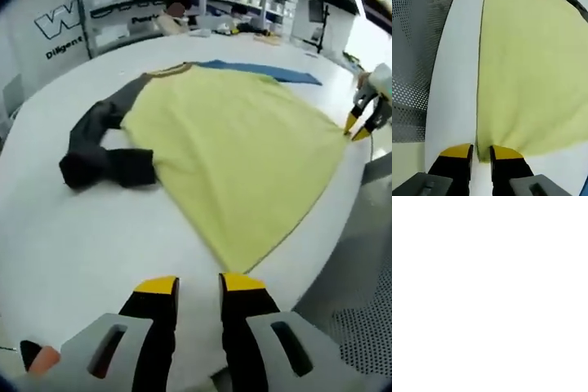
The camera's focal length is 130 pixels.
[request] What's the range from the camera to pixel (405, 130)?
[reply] Approximately 0.103 meters
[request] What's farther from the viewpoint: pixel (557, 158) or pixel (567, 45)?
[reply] Pixel (567, 45)
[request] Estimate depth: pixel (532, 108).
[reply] Approximately 0.150 meters
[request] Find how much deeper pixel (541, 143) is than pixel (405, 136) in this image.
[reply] Approximately 0.043 meters
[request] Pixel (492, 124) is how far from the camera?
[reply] Approximately 0.139 meters
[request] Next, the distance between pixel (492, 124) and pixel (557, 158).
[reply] Approximately 0.112 meters
